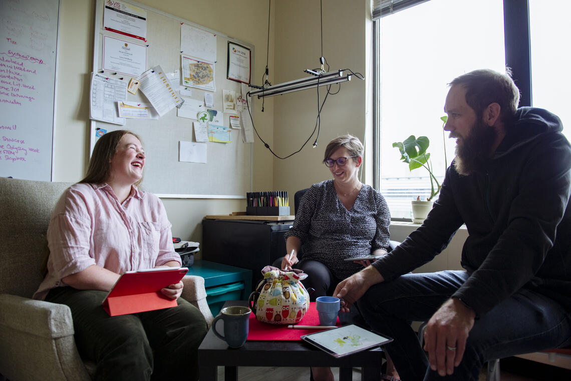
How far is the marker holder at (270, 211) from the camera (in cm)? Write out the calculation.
Opposite edges: (246, 210), (290, 210)
Physical size ≈ 27.6 cm
Apparent size = 290 - 246 = 44 px
Focal length ≈ 370 px
Distance from the camera = focal length * physical size / apparent size = 370 * 27.6 / 44 = 232.1 cm
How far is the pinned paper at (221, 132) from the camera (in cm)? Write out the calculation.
Opposite edges: (207, 133), (231, 133)
Physical size ≈ 16.9 cm
Apparent size = 231 - 207 = 24 px
Distance from the camera = focal length * physical size / apparent size = 370 * 16.9 / 24 = 260.5 cm
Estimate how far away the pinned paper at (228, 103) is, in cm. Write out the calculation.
Opposite edges: (228, 90), (229, 113)
Physical size ≈ 17.2 cm
Apparent size = sqrt((229 - 228)^2 + (113 - 90)^2) = 23 px
Distance from the camera = focal length * physical size / apparent size = 370 * 17.2 / 23 = 276.7 cm
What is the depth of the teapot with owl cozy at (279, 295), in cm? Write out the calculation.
Opposite edges: (249, 298), (309, 298)
Physical size ≈ 18.4 cm
Apparent size = 309 - 249 = 60 px
Distance from the camera = focal length * physical size / apparent size = 370 * 18.4 / 60 = 113.5 cm
